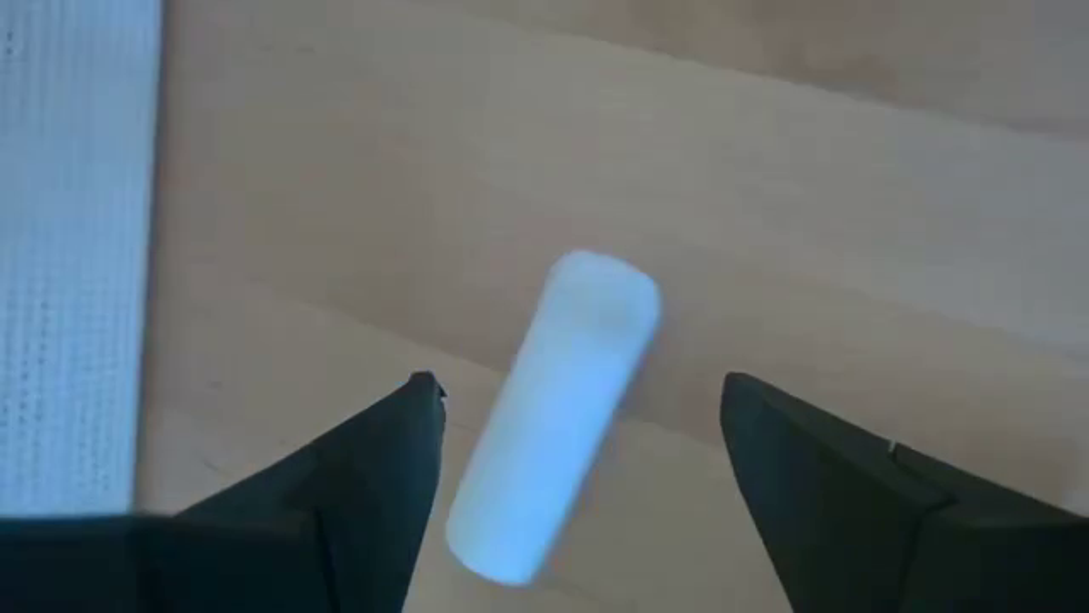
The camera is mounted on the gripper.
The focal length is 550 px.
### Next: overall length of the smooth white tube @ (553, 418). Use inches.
3.2 inches

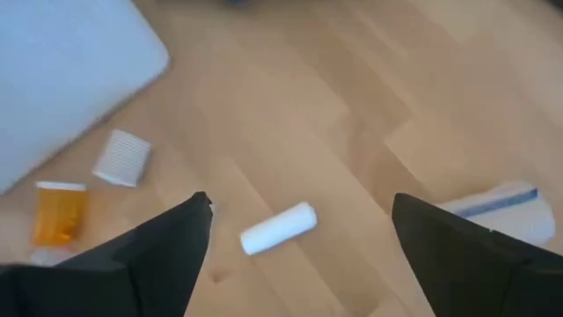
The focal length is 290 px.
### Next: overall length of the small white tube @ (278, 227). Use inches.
3.2 inches

